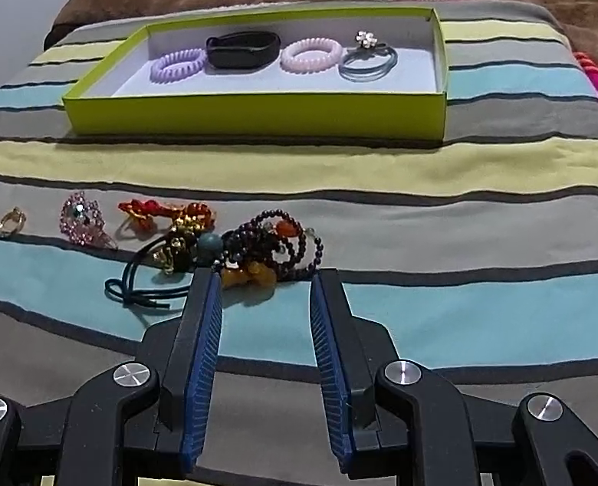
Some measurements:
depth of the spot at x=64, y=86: 411 mm
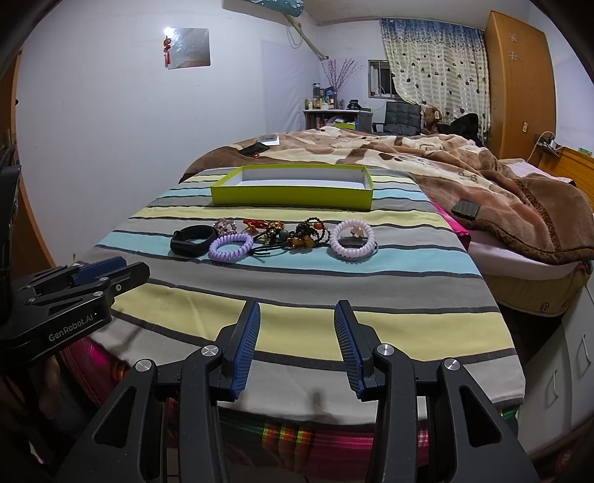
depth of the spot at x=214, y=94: 1488 mm
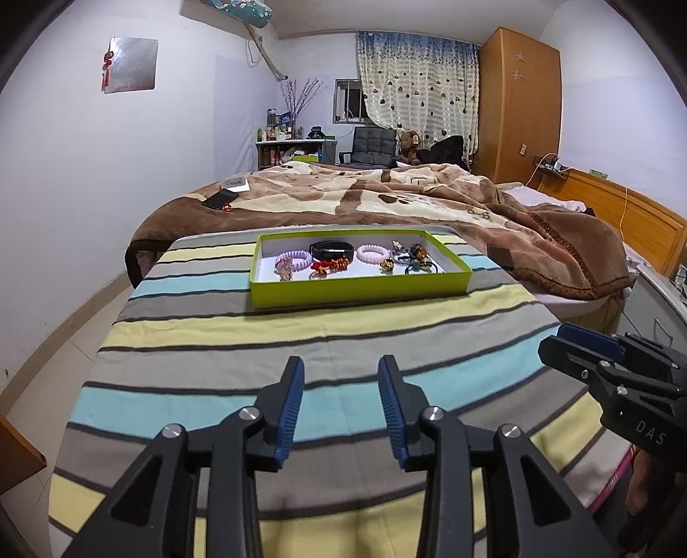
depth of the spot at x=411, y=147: 2215 mm
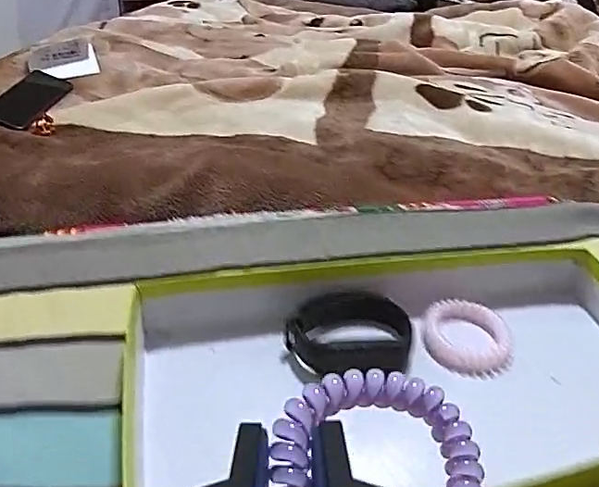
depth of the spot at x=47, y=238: 374 mm
